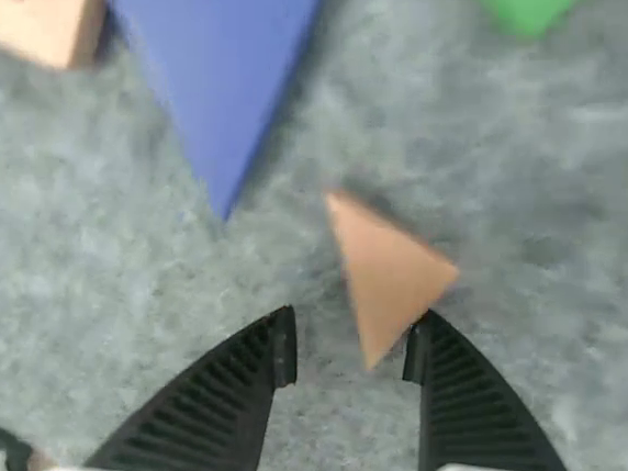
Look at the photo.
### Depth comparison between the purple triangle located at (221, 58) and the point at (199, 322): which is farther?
The point at (199, 322)

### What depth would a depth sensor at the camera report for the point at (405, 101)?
4.2 in

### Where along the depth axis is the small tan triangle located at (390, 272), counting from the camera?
4.6 in

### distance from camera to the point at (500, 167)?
4.4 in

